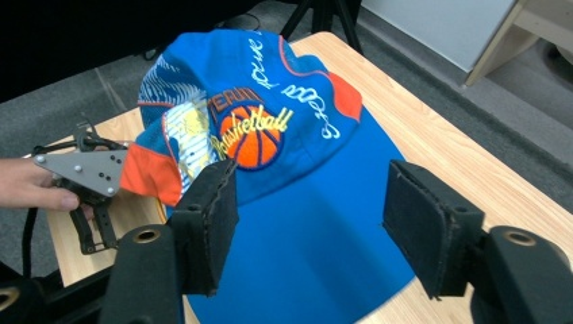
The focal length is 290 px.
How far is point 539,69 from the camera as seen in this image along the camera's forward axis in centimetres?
148.6

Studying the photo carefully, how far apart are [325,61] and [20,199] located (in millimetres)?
514

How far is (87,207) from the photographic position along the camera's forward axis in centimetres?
33.2

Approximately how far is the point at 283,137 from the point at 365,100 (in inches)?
16.19

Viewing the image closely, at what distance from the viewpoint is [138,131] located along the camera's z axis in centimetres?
48.5

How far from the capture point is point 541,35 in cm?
110.7

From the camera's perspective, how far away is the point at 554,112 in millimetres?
1317

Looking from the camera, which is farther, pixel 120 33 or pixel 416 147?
pixel 120 33

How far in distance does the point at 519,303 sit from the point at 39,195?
389mm

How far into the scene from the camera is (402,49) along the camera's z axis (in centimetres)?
158.0

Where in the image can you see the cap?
[297, 168]

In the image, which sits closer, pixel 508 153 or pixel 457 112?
pixel 508 153

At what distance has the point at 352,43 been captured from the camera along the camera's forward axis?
1.42m

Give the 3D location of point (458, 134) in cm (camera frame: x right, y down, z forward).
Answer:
(28.4, -4.5, 48.1)

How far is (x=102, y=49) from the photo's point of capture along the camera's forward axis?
128.0cm

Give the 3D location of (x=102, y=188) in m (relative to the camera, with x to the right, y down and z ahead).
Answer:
(-0.183, 0.027, 0.290)

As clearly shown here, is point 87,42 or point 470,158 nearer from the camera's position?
point 470,158

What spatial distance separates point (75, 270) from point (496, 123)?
1.55m
